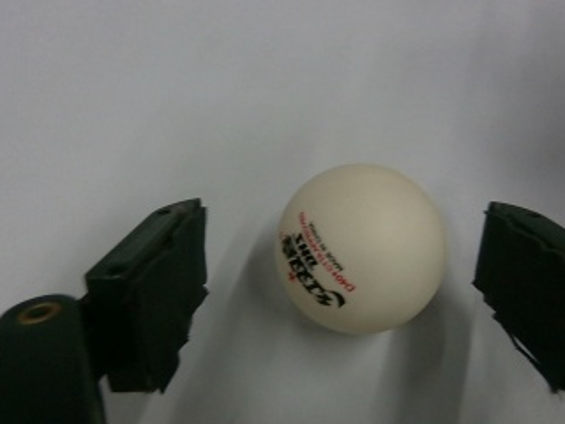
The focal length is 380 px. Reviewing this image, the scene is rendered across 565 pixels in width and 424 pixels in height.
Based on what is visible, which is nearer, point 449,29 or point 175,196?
point 175,196

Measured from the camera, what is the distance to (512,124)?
0.443 feet

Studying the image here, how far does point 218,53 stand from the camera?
15.0 centimetres

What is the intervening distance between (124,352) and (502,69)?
6.42 inches

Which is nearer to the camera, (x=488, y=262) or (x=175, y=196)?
(x=488, y=262)

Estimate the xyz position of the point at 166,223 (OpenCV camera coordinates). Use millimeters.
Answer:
(-23, 2, 79)

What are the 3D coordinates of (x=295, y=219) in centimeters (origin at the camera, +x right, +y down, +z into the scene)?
(0.3, 0.2, 8.0)

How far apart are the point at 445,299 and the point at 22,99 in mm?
155

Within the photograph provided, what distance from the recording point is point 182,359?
0.098 m

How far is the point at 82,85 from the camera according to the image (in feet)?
0.467

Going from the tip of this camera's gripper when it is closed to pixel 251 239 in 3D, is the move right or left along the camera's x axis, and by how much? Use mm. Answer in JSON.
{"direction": "left", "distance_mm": 27}

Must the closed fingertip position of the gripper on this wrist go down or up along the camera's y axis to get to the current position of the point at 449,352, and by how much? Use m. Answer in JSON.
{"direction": "down", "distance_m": 0.031}

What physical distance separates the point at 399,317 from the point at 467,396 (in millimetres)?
39

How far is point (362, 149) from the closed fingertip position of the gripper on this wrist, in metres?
0.035

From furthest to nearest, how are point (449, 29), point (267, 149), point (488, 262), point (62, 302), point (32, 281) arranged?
point (449, 29)
point (267, 149)
point (32, 281)
point (488, 262)
point (62, 302)

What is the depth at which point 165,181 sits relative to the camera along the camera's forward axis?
0.123m

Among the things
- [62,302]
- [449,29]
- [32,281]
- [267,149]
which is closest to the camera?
[62,302]

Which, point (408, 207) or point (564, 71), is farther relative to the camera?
point (564, 71)

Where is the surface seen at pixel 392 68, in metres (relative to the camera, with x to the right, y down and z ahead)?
(0.044, -0.057, 0.148)

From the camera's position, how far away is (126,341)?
0.065 m

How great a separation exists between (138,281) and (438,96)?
0.126 meters

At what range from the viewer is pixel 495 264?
0.268ft

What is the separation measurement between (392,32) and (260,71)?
6.0 centimetres

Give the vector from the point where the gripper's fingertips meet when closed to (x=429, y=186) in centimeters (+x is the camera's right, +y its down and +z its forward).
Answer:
(3.1, -1.5, 1.1)

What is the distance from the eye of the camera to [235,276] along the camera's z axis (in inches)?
4.27

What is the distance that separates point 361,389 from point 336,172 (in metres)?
0.055

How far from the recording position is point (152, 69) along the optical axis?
14.6 cm
